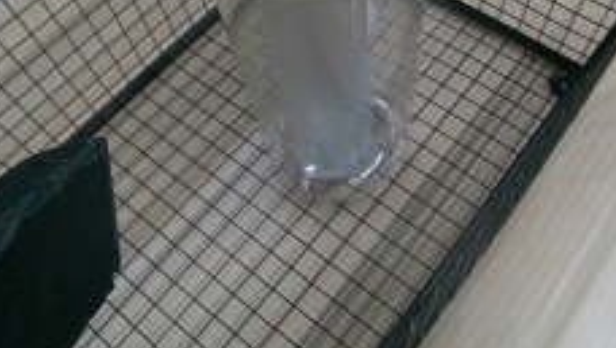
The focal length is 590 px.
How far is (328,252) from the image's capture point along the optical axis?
29.6 centimetres

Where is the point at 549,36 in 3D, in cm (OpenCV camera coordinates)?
(14.2, -8.0, 33.0)

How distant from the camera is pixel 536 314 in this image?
0.900 ft

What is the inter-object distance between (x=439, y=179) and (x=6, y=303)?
0.261 m

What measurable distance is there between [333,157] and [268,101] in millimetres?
47

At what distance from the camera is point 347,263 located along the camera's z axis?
0.962 feet

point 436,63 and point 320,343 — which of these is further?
point 436,63

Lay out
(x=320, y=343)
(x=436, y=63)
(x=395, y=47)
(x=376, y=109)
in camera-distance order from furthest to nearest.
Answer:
1. (x=436, y=63)
2. (x=320, y=343)
3. (x=376, y=109)
4. (x=395, y=47)

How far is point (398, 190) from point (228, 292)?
99 millimetres

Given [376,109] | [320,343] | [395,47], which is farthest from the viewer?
[320,343]

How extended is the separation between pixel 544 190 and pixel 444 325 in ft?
0.286

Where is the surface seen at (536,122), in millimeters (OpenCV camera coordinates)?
(124, -28, 311)

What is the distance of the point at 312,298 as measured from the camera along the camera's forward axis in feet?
0.945

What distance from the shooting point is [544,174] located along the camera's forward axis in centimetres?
30.1

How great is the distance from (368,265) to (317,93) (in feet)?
0.367

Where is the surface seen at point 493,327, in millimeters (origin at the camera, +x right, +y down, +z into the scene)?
(86, 71, 274)

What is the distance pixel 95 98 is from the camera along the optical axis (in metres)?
0.350

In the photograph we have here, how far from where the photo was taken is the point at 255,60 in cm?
20.8

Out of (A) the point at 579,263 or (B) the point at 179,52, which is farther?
(B) the point at 179,52

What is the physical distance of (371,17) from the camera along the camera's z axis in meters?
0.179

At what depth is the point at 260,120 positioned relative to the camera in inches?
10.23

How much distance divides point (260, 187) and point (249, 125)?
39mm

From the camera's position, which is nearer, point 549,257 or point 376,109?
point 376,109
